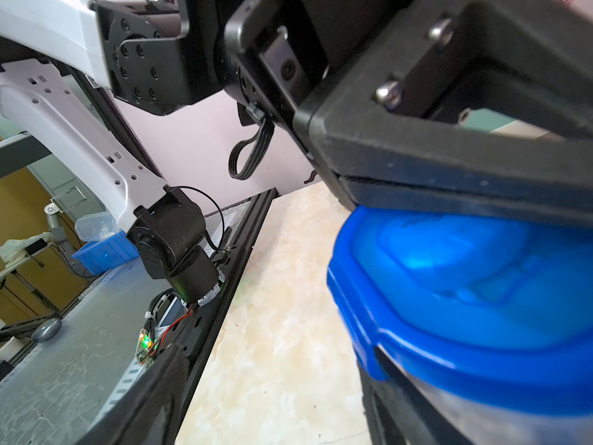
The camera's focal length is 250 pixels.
Query: Tell me which of the spot at pixel [243, 363] and the spot at pixel [396, 31] sits nearer to the lens.
Result: spot at pixel [396, 31]
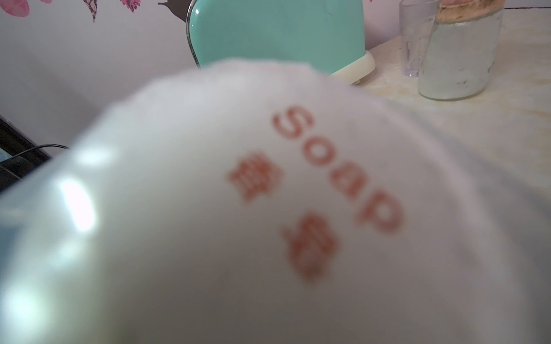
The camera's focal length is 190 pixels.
Query: Tell me which of the spot at pixel [58, 139] and the spot at pixel [488, 109] sits nearer to the lens.
Result: spot at pixel [488, 109]
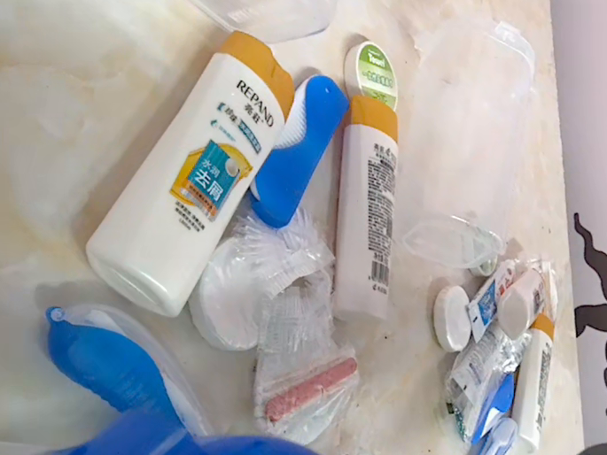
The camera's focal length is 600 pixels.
Query: Tell me which of the spot at pixel [175, 16] and the spot at pixel [404, 204] sits nearer to the lens.
Result: spot at pixel [175, 16]
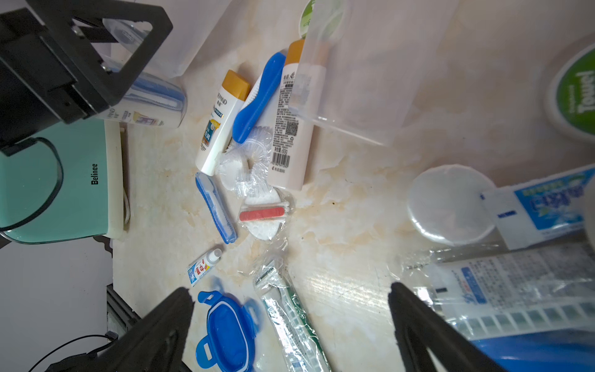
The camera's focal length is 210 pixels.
Query: Tell me which of the spot at pixel [395, 255] and the spot at pixel [75, 255] sits nearer to the lens.
Result: spot at pixel [395, 255]
